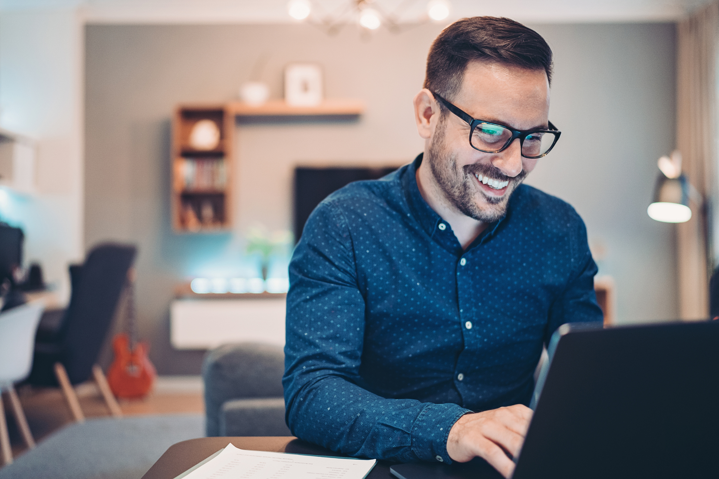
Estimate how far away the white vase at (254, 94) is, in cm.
374.4
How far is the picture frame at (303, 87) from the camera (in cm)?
386.1
